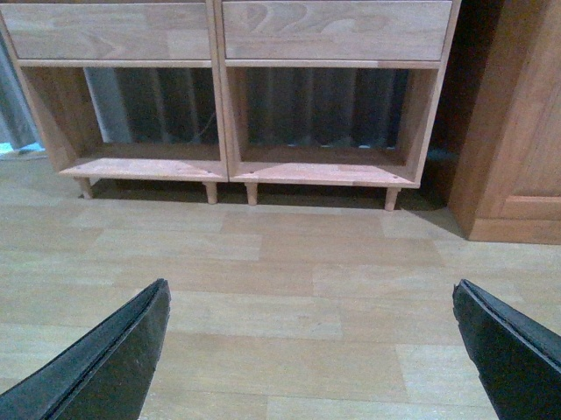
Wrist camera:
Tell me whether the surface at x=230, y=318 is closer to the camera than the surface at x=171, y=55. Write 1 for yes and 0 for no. 1
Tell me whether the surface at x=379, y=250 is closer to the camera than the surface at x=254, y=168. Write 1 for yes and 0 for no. 1
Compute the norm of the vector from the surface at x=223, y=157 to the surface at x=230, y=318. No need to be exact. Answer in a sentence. The segment joining the surface at x=223, y=157 and the surface at x=230, y=318 has a length of 0.52m.
